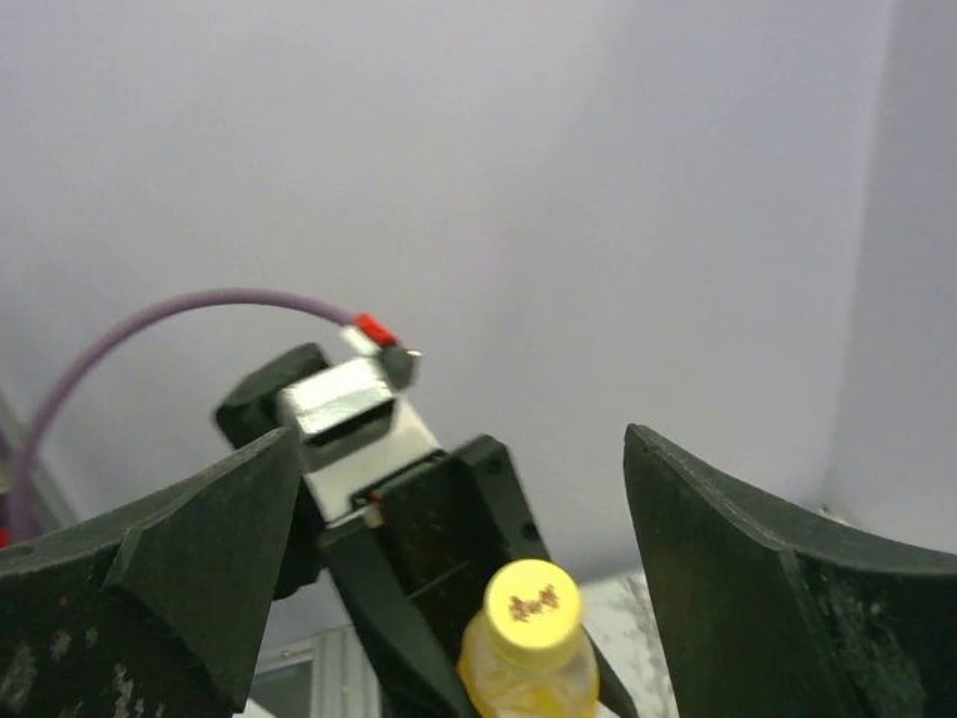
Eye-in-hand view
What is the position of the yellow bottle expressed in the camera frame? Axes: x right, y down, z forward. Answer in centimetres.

(1.3, 9.2, 17.8)

